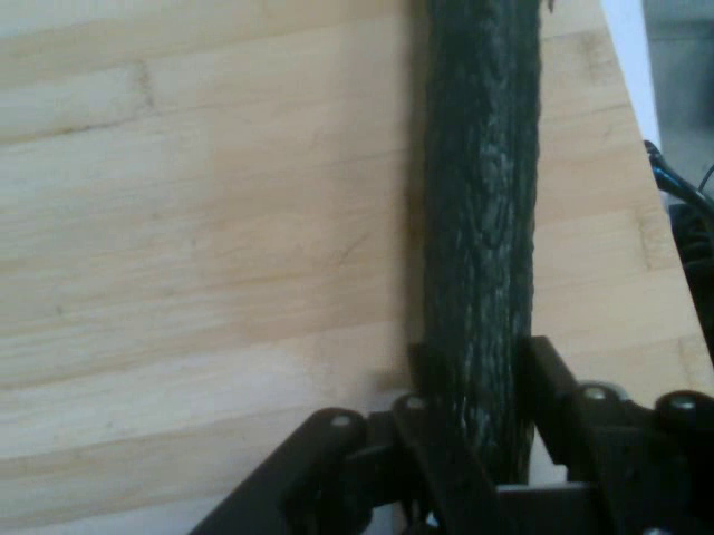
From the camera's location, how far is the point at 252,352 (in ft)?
0.782

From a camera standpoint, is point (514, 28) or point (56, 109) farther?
point (56, 109)

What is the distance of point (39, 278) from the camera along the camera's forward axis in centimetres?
24.9

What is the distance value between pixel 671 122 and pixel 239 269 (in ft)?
2.662

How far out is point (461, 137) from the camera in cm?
18.9

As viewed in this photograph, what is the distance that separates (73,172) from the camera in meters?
0.257

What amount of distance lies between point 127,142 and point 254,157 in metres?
0.049

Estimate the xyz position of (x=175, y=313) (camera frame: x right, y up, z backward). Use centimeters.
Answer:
(-6.5, -1.7, -24.3)

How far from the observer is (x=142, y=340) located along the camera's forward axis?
0.792ft

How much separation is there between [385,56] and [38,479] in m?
0.197

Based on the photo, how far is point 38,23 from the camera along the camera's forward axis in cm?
27.2

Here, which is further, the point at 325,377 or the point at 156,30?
the point at 156,30

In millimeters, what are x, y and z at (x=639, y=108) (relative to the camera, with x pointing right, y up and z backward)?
(112, 63, -270)

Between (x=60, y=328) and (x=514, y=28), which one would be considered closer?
(x=514, y=28)

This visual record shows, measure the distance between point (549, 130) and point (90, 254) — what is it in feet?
0.572

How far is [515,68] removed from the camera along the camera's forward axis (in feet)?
0.626

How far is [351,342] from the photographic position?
0.237m

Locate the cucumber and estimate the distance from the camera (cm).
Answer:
(479, 167), 18.5 cm
